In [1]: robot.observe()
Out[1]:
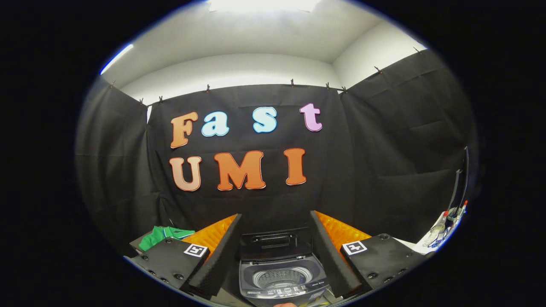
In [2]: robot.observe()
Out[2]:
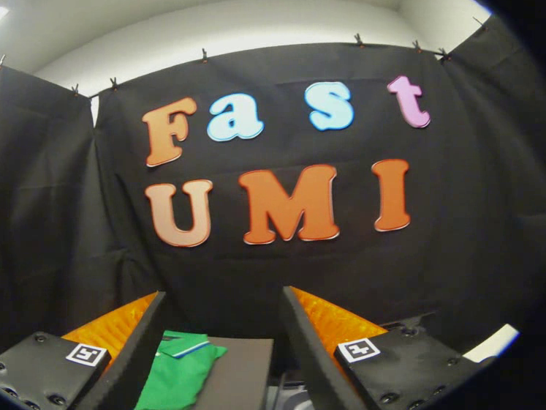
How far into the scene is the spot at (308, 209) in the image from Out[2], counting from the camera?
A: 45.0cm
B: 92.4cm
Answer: B
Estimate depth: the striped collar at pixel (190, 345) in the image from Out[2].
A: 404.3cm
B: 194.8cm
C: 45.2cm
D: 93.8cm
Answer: C
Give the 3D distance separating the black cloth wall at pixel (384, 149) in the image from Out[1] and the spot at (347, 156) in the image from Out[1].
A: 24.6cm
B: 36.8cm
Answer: B
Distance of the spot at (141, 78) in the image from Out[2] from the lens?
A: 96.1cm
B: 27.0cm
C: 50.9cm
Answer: A
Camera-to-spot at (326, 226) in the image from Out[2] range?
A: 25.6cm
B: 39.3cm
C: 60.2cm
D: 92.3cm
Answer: D
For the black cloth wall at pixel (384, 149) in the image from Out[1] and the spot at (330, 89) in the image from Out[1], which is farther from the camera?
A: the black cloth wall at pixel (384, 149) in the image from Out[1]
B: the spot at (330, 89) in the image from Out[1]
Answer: B
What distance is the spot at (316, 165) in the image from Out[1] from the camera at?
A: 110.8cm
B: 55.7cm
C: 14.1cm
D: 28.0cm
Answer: A
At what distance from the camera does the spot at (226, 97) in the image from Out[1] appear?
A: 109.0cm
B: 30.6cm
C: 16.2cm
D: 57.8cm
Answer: A
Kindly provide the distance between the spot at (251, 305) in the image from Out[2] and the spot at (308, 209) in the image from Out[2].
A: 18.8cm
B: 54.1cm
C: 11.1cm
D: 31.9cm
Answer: B
